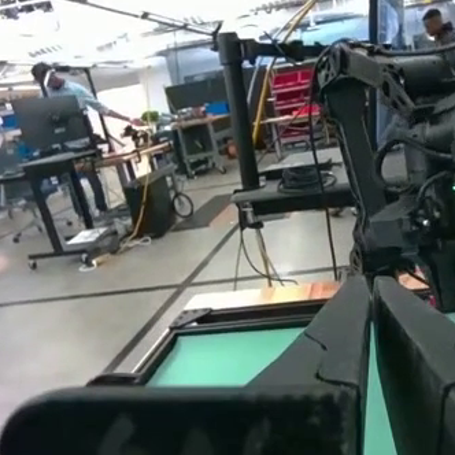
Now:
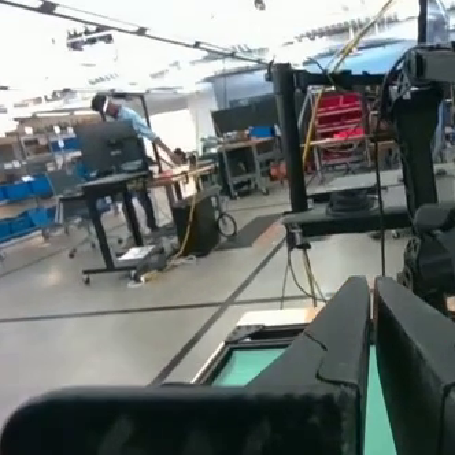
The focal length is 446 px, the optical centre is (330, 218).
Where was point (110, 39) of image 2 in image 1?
[49, 6]
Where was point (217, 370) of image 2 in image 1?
[161, 357]
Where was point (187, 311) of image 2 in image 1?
[141, 295]
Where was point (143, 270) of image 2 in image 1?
[94, 254]
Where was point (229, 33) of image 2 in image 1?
[182, 6]
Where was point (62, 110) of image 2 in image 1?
out of view
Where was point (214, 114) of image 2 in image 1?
[168, 90]
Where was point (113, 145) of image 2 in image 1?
[56, 123]
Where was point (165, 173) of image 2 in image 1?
[115, 151]
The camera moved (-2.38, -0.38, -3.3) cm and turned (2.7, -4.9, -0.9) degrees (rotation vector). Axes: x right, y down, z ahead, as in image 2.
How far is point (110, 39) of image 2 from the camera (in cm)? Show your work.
Match in image 1: (49, 6)
Lens distortion: small
Without the rotation = (49, 6) rotated by (-2.7, 4.9, 0.9) degrees = (108, 37)
Disparity in x = 108 - 110 = -2 px, too small to triangulate
Depth ≈ 526.8 cm
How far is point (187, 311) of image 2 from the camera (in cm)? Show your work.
Match in image 1: (141, 295)
Lens distortion: small
Without the rotation = (141, 295) rotated by (-2.7, 4.9, 0.9) degrees = (182, 311)
Disparity in x = 182 - 187 = -5 px, too small to triangulate
Depth ≈ 330.0 cm
